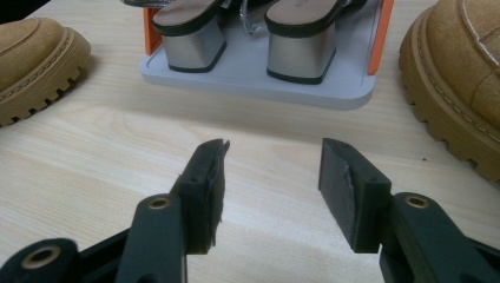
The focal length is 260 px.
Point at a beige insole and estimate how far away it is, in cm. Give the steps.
Pixel: (293, 12)
Endpoints: (268, 12), (328, 12)
Apparent size = 328 - 268 = 60 px
Real size ≈ 4.4 cm
Depth = focal length * real size / apparent size = 260 * 4.4 / 60 = 19.1 cm
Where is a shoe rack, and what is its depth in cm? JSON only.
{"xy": [238, 78], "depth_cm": 23.7}
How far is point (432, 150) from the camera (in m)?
0.172
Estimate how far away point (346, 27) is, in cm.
25.4
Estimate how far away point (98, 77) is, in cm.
30.2
